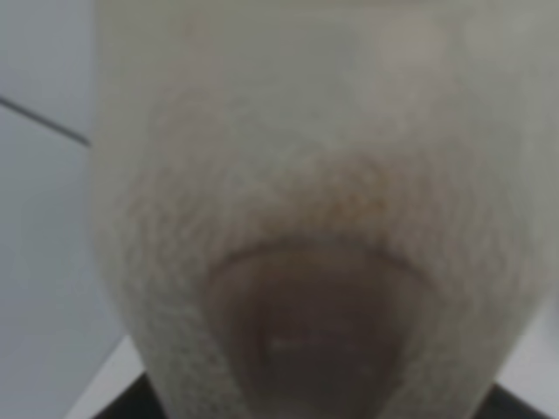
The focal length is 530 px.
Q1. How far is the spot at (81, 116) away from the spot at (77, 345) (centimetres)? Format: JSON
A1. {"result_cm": 19.3}

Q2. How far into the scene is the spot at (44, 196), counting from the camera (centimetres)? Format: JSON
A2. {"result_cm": 31.8}

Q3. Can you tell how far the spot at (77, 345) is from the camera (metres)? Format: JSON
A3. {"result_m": 0.402}

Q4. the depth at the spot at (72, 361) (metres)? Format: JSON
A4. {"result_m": 0.405}

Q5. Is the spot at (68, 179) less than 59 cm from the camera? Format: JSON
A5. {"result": true}

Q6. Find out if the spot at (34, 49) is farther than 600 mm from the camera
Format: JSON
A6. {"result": false}

